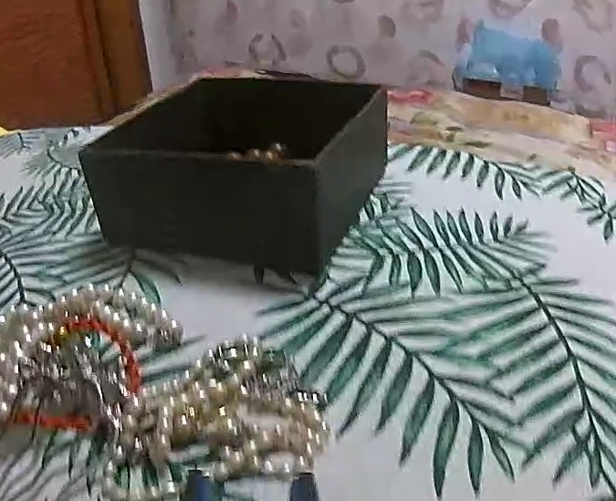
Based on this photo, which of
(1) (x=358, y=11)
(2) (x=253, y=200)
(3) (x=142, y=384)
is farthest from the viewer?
(1) (x=358, y=11)

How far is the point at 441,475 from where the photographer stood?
165mm

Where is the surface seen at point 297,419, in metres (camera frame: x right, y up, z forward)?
(-0.003, -0.057, 0.186)

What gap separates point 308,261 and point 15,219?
21.2cm

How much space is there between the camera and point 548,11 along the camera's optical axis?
1.775 meters

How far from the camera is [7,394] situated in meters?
0.183

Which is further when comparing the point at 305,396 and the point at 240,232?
the point at 240,232

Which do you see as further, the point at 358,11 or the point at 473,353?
the point at 358,11

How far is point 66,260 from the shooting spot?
288 millimetres

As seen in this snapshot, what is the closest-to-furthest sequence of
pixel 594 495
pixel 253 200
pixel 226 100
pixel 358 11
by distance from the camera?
1. pixel 594 495
2. pixel 253 200
3. pixel 226 100
4. pixel 358 11

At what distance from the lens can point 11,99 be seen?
111.0cm

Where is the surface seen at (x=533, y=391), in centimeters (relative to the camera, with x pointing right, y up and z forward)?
(8.5, -4.9, 19.3)

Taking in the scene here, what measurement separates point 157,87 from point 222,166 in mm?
2445

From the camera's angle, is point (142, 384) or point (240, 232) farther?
point (240, 232)

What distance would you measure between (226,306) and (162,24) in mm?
2383

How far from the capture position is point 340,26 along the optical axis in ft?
6.792

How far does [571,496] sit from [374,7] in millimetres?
2097

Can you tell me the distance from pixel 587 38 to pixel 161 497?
6.881ft

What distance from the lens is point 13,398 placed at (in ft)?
0.598

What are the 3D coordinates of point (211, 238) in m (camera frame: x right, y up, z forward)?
(-0.046, 0.006, 0.268)

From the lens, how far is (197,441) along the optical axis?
18.0 centimetres

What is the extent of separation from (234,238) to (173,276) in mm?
36

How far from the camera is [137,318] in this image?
23.9 cm
